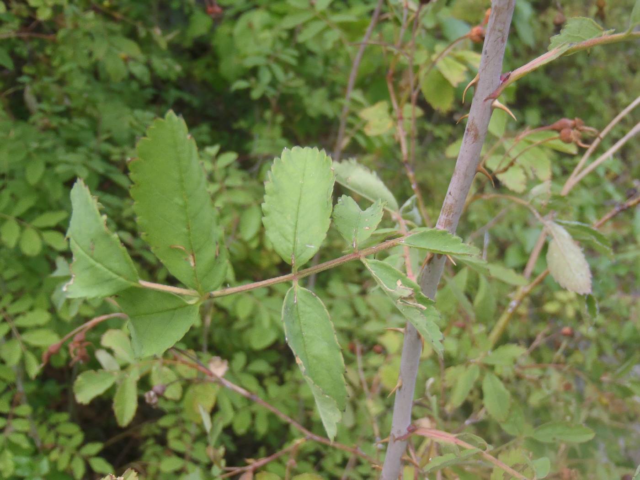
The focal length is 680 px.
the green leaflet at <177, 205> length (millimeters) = 37
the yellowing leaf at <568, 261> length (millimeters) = 23
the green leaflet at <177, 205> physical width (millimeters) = 15
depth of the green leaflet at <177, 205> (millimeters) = 140
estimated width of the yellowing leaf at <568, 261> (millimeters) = 11
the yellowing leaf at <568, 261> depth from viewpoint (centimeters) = 19.3
